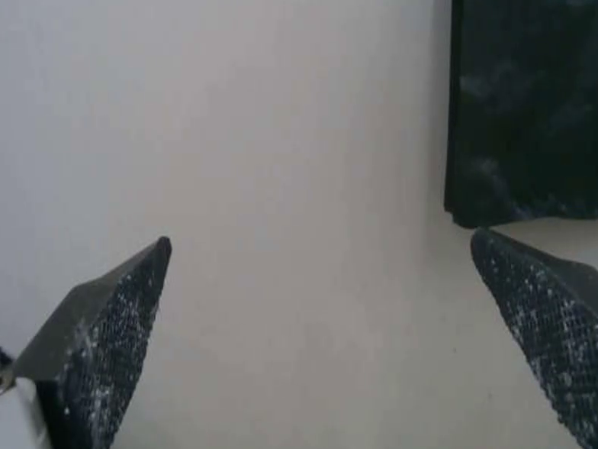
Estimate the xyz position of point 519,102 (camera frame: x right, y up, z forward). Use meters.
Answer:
(0.256, 0.106, 0.432)

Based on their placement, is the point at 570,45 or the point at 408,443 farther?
the point at 408,443

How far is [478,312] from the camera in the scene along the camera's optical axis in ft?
1.835

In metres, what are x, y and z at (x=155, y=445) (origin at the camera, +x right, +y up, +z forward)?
(-0.264, -0.304, 0.683)

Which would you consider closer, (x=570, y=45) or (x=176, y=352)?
(x=570, y=45)

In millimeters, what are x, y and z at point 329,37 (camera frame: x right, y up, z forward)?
(38, 174, 459)

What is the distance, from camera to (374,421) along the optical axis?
0.631 m

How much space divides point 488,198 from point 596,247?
18.9cm

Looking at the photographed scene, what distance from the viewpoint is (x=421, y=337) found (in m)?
0.578

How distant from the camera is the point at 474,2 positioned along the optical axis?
40.4 centimetres

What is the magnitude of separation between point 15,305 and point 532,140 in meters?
0.784

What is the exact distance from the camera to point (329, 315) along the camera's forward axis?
0.578m

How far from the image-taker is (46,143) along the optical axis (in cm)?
51.3

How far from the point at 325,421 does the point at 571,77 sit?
0.508m

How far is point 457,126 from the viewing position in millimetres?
437

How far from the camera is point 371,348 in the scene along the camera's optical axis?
59.0 centimetres

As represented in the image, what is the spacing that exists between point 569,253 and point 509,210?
135mm

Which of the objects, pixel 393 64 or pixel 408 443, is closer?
pixel 393 64

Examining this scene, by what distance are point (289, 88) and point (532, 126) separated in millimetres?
294

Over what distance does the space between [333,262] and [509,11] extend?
0.317 metres

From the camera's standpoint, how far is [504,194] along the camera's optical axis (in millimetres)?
462
